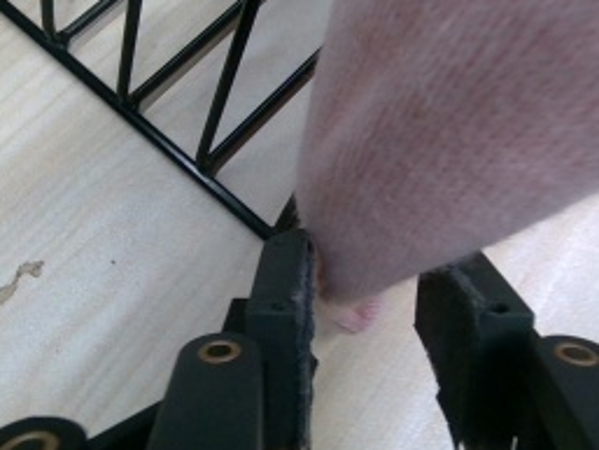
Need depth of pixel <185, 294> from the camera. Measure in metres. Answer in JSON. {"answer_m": 0.153}
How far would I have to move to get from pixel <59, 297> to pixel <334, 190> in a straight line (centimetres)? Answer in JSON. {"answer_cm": 11.0}
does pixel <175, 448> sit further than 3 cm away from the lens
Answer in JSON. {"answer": true}
